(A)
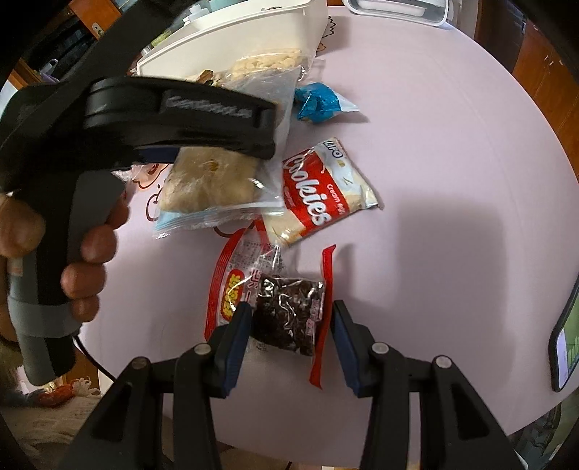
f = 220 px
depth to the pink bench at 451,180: 131 mm
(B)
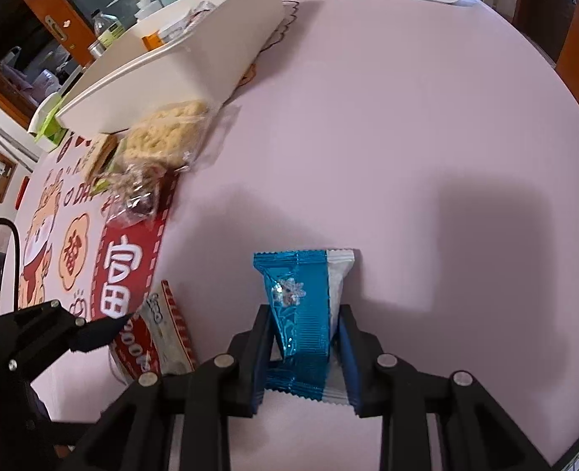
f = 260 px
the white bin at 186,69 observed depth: 161 mm
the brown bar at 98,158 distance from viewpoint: 214 mm
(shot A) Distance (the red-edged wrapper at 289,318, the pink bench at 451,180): 155 mm
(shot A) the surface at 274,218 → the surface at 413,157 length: 118 mm
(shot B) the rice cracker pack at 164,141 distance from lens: 182 mm
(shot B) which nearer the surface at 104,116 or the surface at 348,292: The surface at 348,292
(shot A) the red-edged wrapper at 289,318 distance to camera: 106 mm
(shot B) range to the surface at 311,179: 161 mm
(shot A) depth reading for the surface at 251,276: 124 mm
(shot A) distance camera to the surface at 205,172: 140 mm
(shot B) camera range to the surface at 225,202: 173 mm
